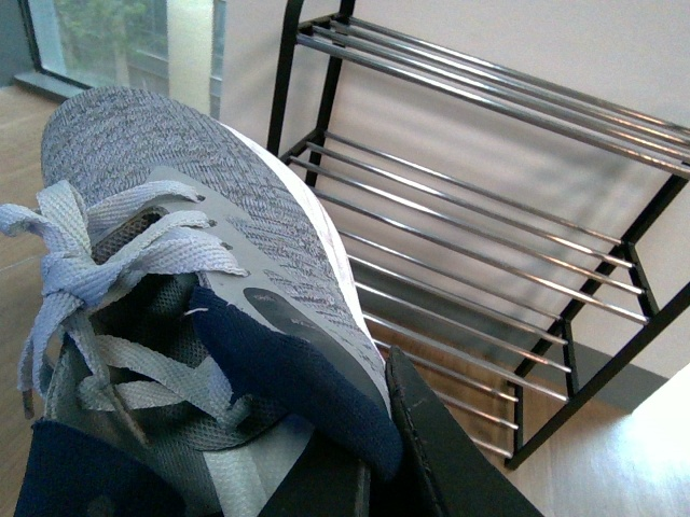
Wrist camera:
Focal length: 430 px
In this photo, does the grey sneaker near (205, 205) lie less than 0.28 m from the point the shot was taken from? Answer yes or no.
yes
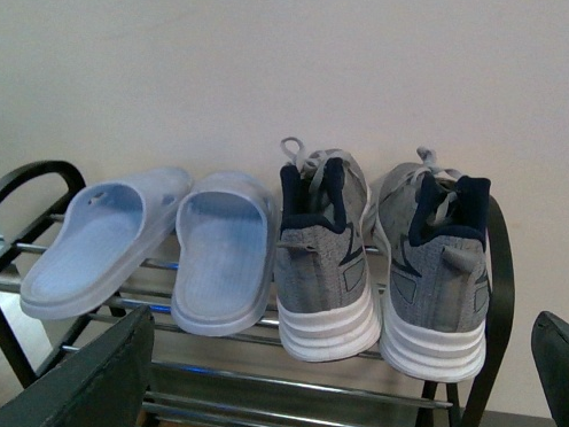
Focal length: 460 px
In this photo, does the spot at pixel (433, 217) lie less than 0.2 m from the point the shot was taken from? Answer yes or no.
no
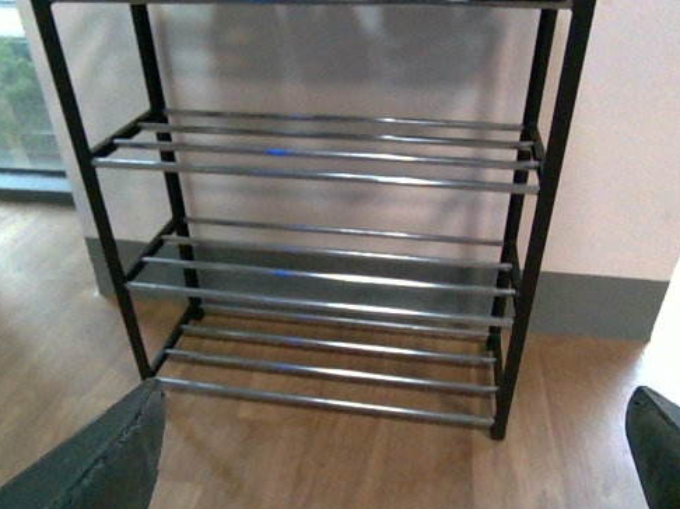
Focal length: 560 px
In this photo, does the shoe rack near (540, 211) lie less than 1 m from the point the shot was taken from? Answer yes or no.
yes
